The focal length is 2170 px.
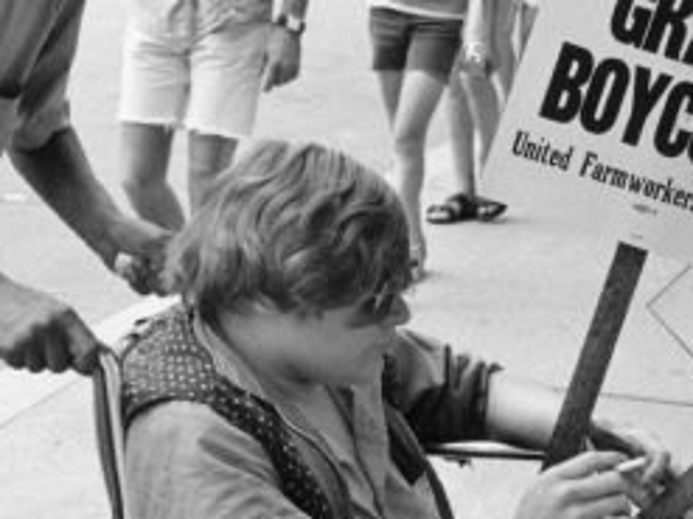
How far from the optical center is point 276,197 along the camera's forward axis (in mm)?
2534

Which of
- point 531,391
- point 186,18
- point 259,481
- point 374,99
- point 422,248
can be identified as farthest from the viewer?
point 374,99

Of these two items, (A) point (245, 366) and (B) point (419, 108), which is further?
(B) point (419, 108)

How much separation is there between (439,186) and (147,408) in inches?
243

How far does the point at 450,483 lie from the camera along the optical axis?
5.18m

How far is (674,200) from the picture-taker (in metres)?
2.67

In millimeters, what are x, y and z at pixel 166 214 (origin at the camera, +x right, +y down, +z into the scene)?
(-495, -124, 5993)

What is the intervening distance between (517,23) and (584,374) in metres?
6.65

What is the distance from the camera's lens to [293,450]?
99.8 inches

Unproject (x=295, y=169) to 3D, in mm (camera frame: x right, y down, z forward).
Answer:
(-59, -106, 2559)

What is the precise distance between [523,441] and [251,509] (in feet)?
2.06

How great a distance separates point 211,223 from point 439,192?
5.99 meters

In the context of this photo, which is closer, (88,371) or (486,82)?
(88,371)

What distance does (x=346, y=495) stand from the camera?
2.63m

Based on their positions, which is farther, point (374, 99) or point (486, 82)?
point (374, 99)

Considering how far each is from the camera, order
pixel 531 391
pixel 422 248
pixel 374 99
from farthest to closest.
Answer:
pixel 374 99 > pixel 422 248 > pixel 531 391

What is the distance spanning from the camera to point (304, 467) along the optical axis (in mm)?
2542

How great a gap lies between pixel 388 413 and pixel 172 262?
1.34 feet

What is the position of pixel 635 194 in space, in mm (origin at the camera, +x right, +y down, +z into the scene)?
(357, -80, 2675)

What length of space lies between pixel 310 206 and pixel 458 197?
221 inches

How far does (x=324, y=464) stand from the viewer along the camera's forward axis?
8.52ft

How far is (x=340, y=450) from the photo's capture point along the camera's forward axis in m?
2.67

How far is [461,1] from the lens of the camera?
744 cm
